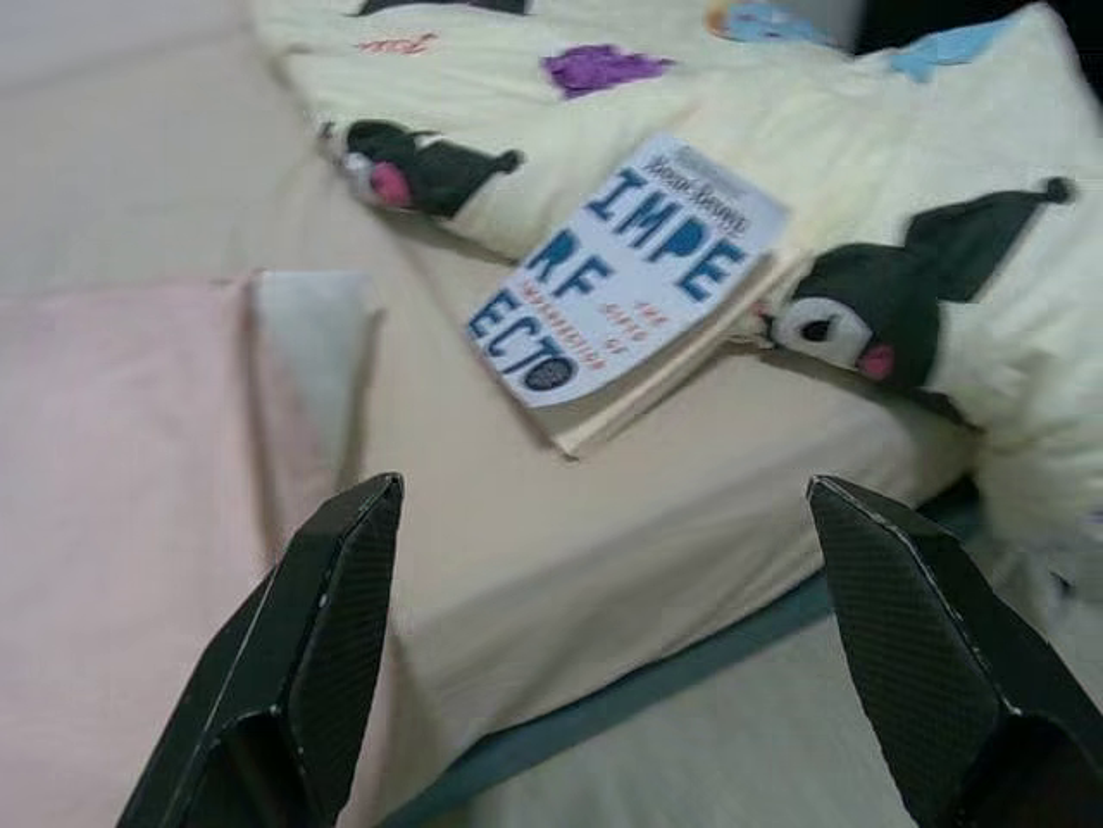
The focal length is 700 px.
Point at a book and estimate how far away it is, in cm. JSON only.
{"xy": [638, 288], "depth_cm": 46.3}
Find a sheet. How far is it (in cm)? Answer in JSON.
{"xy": [554, 573], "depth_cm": 41.3}
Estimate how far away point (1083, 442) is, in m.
0.404
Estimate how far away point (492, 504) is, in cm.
43.3
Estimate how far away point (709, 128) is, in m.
0.509
